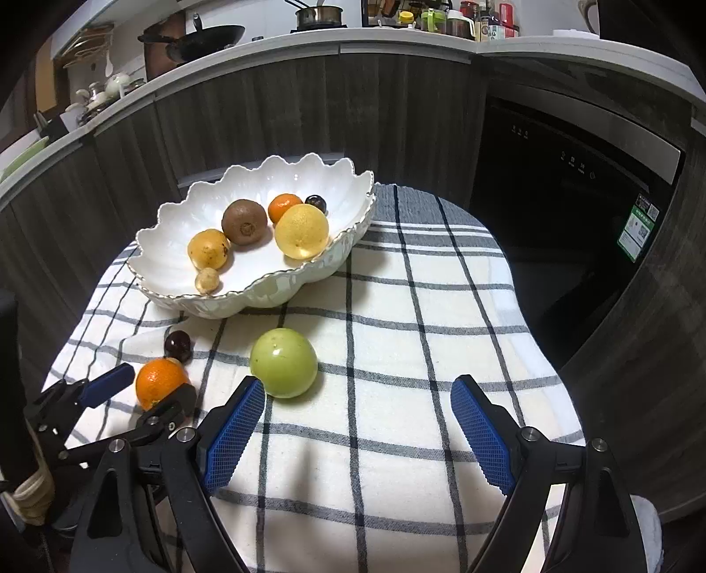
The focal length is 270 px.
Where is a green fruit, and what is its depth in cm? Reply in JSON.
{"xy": [283, 359], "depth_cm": 16.2}
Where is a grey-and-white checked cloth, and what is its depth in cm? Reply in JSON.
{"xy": [358, 474], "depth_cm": 14.7}
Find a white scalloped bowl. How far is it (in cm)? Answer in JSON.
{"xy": [158, 273], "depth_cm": 23.7}
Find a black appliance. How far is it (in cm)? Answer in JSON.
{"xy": [567, 172], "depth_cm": 31.8}
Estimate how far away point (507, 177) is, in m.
0.534
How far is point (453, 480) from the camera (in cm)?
13.8
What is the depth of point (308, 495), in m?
0.137
